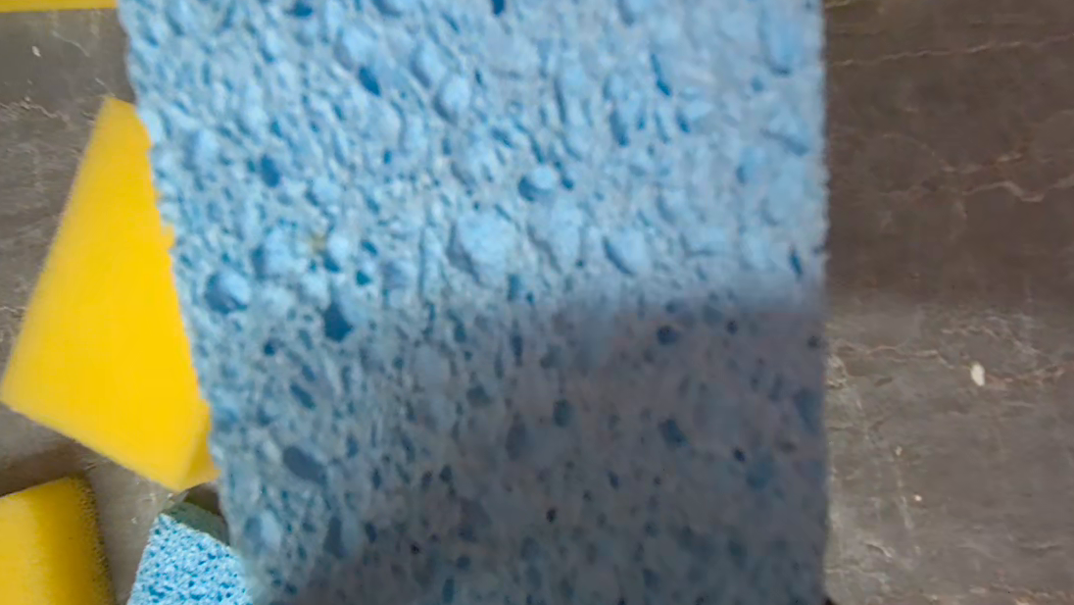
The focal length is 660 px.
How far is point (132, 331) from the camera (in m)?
0.204
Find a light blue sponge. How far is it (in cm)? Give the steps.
Position in the image: (488, 136)
Edge pixels: (203, 385), (823, 370)
Apparent size = sqrt((823 - 203)^2 + (385 - 370)^2) = 620 px
True size: about 7.4 cm
Depth = focal length * true size / apparent size = 660 * 7.4 / 620 = 7.9 cm
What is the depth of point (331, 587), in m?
0.084
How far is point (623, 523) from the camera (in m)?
0.082
